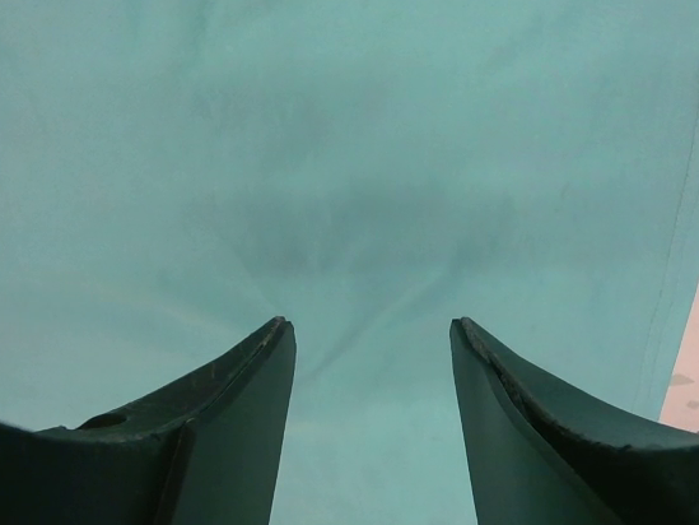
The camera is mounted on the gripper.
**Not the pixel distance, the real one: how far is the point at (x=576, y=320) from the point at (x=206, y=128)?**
0.177 meters

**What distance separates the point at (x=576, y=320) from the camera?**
0.222 meters

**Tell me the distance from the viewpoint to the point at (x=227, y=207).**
0.203 meters

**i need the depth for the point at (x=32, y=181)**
0.198 meters

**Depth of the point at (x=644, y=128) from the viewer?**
0.194 meters

